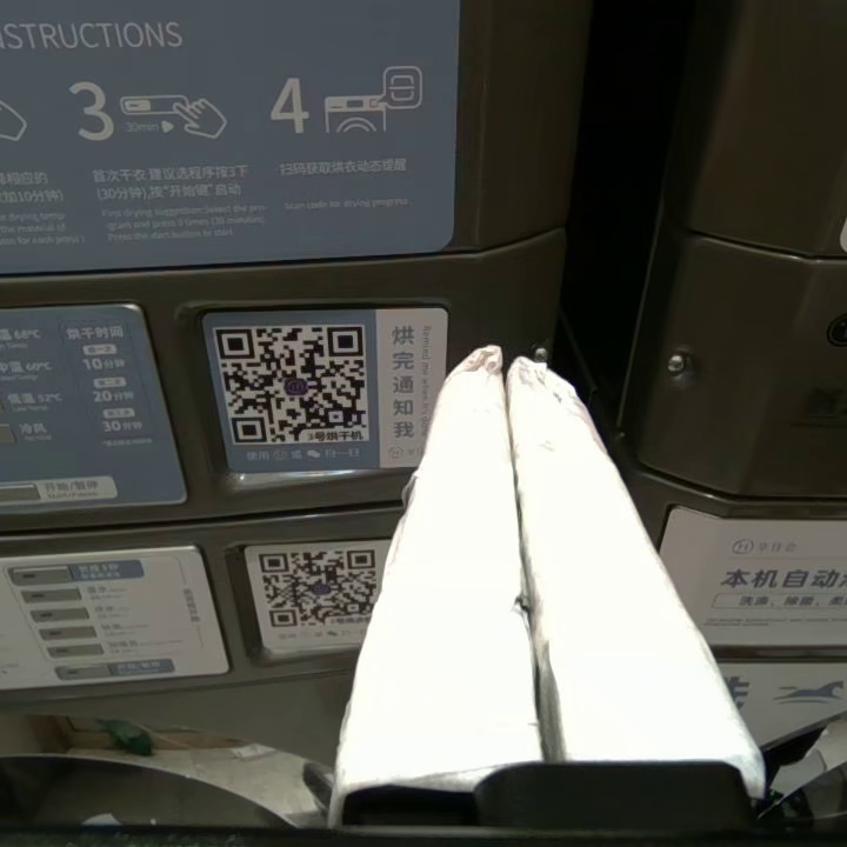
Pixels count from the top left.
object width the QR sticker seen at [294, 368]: 6.1 centimetres
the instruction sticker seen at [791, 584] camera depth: 43.0 centimetres
